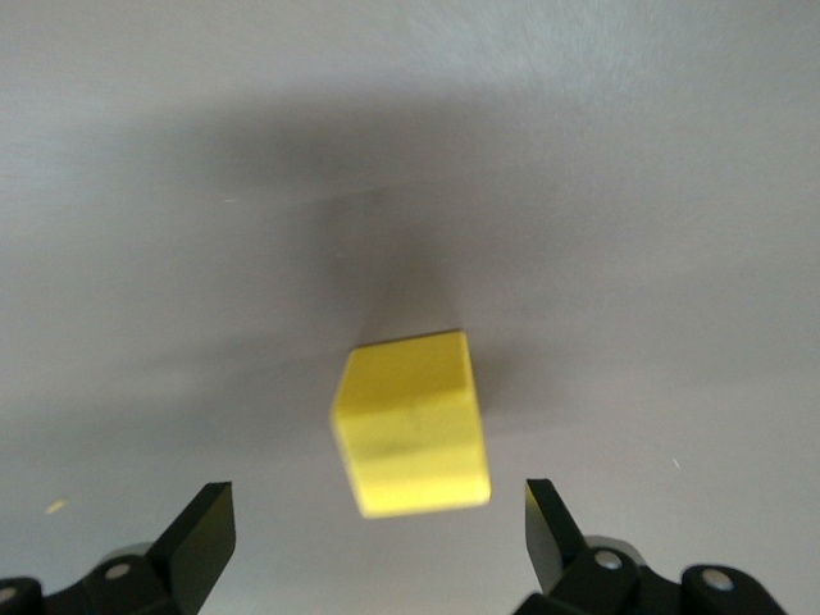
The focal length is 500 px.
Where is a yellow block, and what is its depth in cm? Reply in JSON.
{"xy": [405, 419], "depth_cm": 16.7}
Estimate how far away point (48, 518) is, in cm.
26.3
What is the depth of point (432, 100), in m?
0.17
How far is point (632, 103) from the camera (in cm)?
16.9
